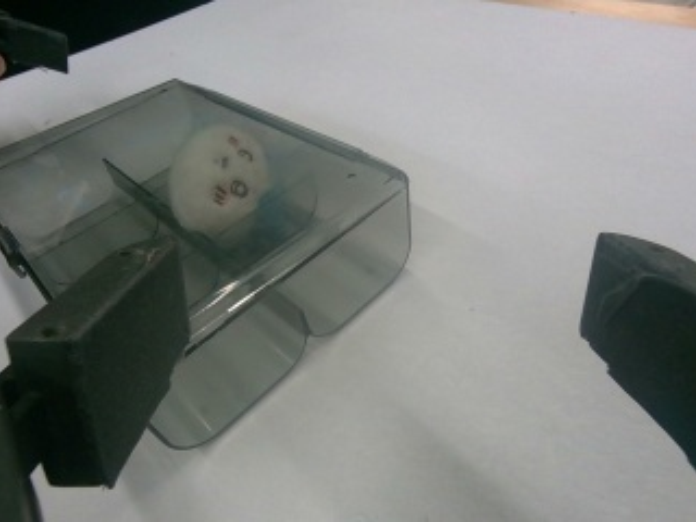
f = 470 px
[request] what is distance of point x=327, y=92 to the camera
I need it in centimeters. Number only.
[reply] 35.0
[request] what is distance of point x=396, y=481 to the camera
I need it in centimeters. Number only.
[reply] 14.5
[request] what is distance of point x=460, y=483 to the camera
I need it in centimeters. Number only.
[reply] 14.2
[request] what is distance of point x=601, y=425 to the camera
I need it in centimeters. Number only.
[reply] 14.8
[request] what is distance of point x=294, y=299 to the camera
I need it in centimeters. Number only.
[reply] 16.2
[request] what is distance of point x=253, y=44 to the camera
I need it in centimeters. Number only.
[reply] 45.0
